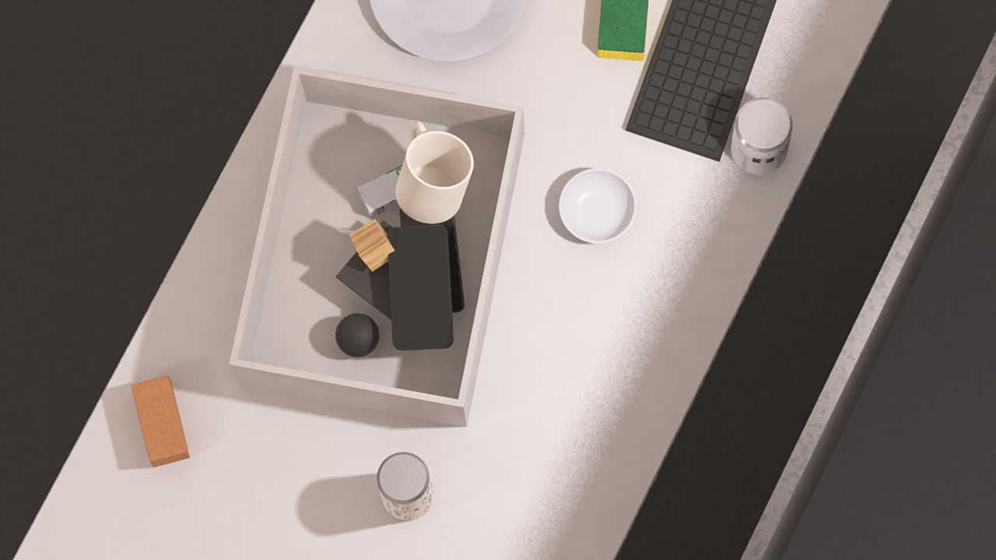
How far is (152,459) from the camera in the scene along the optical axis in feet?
13.107

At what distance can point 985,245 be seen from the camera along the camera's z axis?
4942mm

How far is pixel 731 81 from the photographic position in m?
4.126

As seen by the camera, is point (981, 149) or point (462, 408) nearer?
point (462, 408)

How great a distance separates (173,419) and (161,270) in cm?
98.3

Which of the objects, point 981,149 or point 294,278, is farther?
point 981,149

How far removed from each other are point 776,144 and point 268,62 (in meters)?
1.281

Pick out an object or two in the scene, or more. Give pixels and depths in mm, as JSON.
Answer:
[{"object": "mug", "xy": [433, 175], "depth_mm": 4063}]

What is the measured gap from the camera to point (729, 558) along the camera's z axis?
482.8 centimetres

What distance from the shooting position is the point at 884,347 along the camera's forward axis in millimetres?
4905

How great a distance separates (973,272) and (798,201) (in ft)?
0.971

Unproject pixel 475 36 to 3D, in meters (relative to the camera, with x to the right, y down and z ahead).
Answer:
(-0.030, -0.322, 4.157)

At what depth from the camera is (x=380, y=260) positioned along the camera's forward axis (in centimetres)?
400.9

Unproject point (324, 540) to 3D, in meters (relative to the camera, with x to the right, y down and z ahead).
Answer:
(-0.221, 0.332, 4.003)

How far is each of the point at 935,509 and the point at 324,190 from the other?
4.093 feet

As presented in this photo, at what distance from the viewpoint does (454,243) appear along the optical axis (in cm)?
405.2

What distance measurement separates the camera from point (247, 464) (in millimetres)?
4030
